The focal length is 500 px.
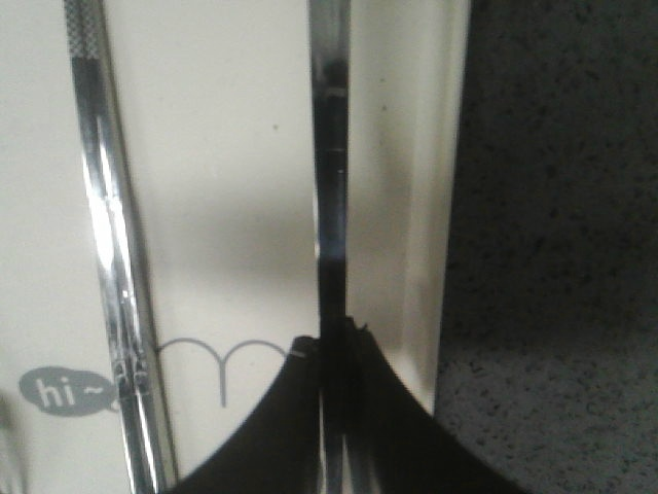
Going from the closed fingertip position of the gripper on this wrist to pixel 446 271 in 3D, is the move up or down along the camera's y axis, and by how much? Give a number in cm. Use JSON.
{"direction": "up", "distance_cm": 2.2}

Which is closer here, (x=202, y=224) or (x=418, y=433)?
(x=418, y=433)

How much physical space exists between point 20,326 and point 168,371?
4.8 cm

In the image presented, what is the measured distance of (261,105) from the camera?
0.437 ft

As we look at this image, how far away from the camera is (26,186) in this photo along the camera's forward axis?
145 mm

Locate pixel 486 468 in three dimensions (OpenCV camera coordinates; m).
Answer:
(0.021, 0.030, 0.066)

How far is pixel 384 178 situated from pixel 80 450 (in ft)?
0.442

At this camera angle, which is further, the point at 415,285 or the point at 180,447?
the point at 180,447

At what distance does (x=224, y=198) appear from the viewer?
0.141 meters

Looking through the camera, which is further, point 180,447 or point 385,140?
point 180,447

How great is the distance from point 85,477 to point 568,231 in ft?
0.564

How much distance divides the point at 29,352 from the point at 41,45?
0.092 metres

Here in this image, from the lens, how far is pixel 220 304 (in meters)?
0.150

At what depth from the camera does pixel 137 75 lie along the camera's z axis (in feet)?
0.439

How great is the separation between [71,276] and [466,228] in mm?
116

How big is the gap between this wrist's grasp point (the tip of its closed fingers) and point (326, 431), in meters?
0.013

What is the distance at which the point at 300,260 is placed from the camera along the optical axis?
5.68 inches

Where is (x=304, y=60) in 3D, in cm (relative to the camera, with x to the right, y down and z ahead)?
(-0.5, -4.4, 12.9)

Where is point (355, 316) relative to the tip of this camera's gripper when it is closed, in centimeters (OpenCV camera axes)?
(0.6, -0.8, 3.1)

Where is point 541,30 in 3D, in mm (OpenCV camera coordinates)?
(52, -49, 124)

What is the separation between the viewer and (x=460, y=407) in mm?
154

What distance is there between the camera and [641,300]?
5.51 inches

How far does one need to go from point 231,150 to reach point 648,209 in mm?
111

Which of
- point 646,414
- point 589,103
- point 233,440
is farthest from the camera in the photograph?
point 646,414

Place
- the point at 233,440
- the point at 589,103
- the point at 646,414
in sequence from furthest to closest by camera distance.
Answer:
the point at 646,414 → the point at 589,103 → the point at 233,440

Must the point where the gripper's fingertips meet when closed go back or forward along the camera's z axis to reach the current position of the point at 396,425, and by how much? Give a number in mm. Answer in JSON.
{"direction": "back", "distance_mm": 40}

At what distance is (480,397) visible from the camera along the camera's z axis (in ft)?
0.500
